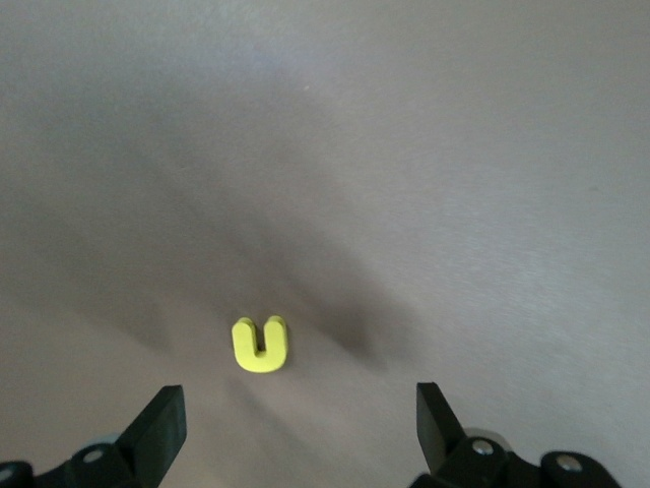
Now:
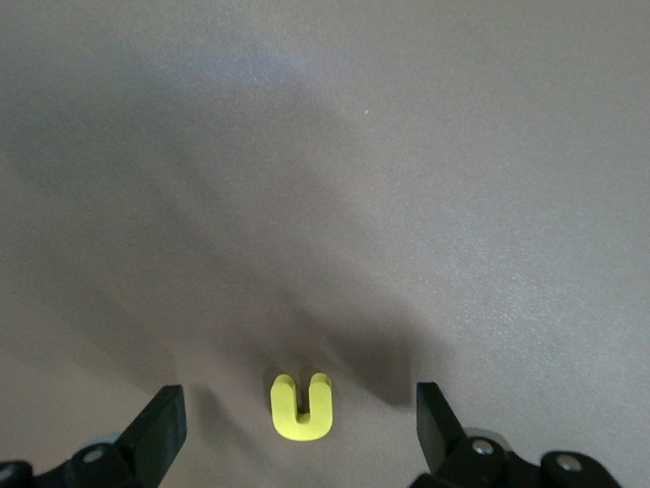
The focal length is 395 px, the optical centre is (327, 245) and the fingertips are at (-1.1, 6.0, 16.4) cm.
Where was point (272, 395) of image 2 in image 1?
[234, 333]
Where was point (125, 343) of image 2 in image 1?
[113, 293]
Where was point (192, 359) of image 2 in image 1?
[171, 305]
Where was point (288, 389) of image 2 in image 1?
[248, 329]
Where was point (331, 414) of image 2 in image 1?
[284, 349]
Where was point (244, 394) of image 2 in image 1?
[211, 332]
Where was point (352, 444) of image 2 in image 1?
[305, 376]
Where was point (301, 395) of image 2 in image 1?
[259, 333]
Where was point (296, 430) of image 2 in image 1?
[254, 363]
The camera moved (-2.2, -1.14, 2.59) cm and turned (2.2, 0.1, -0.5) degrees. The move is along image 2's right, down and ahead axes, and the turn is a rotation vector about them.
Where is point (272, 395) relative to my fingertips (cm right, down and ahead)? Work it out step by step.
Match in image 1: (234, 333)
Lens distortion: small
With the camera's turn undone = (234, 333) rotated by (-2.2, -0.1, 0.5) degrees = (232, 348)
Parallax in y = 348 - 395 = -47 px
Pixels from centre = 348 - 245 = 103 px
Depth = (focal length × move down - pixels from centre × move ahead) / parallax = (395 × (-1.14) - 103 × 2.59) / (-47) = (-450.3 - 266.77) / (-47) = -717.07 / (-47) = 15.3 cm
Right of the camera = (x - centre x) × depth / focal length = (272 - 327) × 15.3 / 395 = -2.1 cm
Down from the camera = (y - centre y) × depth / focal length = (395 - 245) × 15.3 / 395 = 5.8 cm
From the fingertips = (right, down, depth) - fingertips = (-2.1, 5.8, 15.3) - (-1.1, 6.0, 16.4) = (-1.0, -0.2, -1.1) cm
Between the fingers? yes
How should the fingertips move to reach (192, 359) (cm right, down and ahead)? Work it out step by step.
Match in image 1: (171, 305)
Lens distortion: small
With the camera's turn undone = (171, 305) rotated by (-2.2, -0.1, 0.5) degrees = (169, 319)
Parallax in y = 319 - 359 = -40 px
Pixels from centre = 319 - 245 = 74 px
Depth = (focal length × move down - pixels from centre × move ahead) / parallax = (395 × (-1.14) - 74 × 2.59) / (-40) = (-450.3 - 191.66) / (-40) = -641.96 / (-40) = 16.0 cm
Right of the camera = (x - centre x) × depth / focal length = (192 - 327) × 16.0 / 395 = -5.5 cm
Down from the camera = (y - centre y) × depth / focal length = (359 - 245) × 16.0 / 395 = 4.6 cm
From the fingertips = (right, down, depth) - fingertips = (-5.5, 4.6, 16.0) - (-1.1, 6.0, 16.4) = (-4.4, -1.4, -0.4) cm
Between the fingers? maybe
